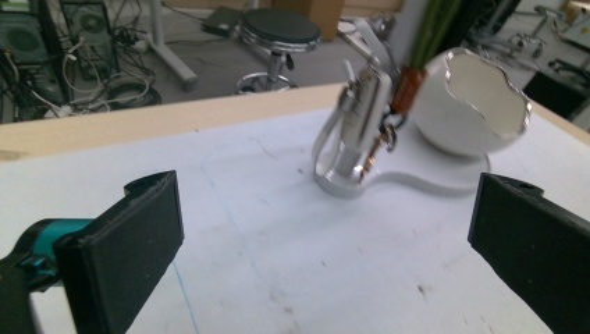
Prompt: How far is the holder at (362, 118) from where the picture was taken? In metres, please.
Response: Approx. 0.238 m

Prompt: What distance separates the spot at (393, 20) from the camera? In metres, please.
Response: Approx. 2.342 m

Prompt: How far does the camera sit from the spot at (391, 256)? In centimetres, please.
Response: Approx. 26.9 cm

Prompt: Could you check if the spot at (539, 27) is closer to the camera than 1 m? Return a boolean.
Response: False

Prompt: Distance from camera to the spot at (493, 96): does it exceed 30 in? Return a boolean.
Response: False

